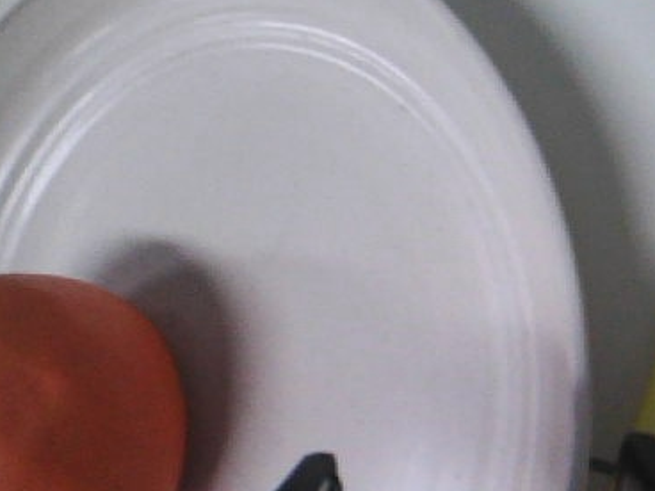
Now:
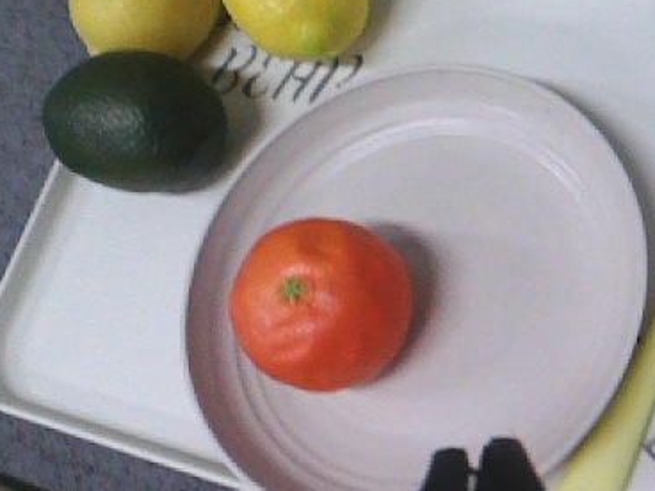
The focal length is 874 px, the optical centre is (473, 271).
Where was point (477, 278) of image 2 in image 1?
[301, 341]
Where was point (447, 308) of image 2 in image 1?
[256, 404]
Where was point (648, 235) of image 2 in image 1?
[608, 231]
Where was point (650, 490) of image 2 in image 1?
out of view
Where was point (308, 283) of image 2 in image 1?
out of view
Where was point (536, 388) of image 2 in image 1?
out of view
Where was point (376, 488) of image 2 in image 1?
out of view
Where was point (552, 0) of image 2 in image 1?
out of view
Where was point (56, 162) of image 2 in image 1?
out of view
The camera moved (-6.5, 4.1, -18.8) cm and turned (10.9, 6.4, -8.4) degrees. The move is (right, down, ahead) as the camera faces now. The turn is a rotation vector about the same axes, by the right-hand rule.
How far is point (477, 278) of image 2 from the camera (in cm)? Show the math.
Same point in image 1: (301, 341)
Lens distortion: small
Corrected for the turn = (301, 341) rotated by (-10.9, -6.4, 8.4) degrees = (168, 482)
Parallax in x = 168 - 477 = -309 px
Pixels from centre = 168 - 473 = -305 px
Depth = (focal length · move right - pixels from centre · move ahead) / parallax = (874 · (-6.5) - (-305) · (-18.8)) / (-309) = (-5681 - 5734) / (-309) = -11415 / (-309) = 36.9 cm
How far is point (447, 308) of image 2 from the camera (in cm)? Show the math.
Same point in image 1: (256, 404)
Lens distortion: small
Corrected for the turn = (256, 404) rotated by (-10.9, -6.4, 8.4) degrees = (104, 545)
Parallax in x = 104 - 447 = -343 px
Pixels from centre = 104 - 473 = -369 px
Depth = (focal length · move right - pixels from centre · move ahead) / parallax = (874 · (-6.5) - (-369) · (-18.8)) / (-343) = (-5681 - 6937.2) / (-343) = -12618.2 / (-343) = 36.8 cm
